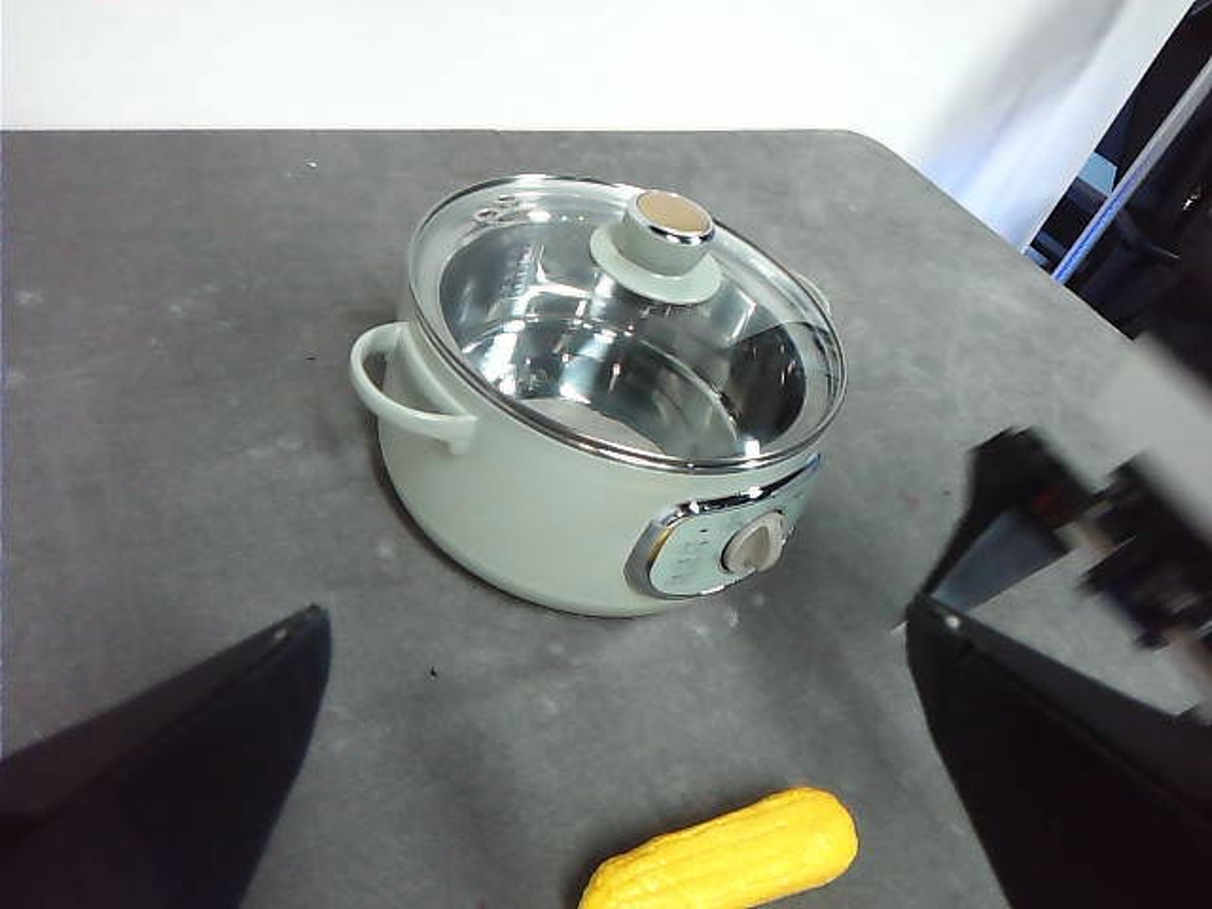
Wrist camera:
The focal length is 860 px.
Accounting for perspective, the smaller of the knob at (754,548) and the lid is the knob.
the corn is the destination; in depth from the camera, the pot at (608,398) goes closer
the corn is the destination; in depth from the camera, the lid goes closer
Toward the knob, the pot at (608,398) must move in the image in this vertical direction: down.
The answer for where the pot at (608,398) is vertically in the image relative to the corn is up.
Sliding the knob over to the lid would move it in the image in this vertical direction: up.
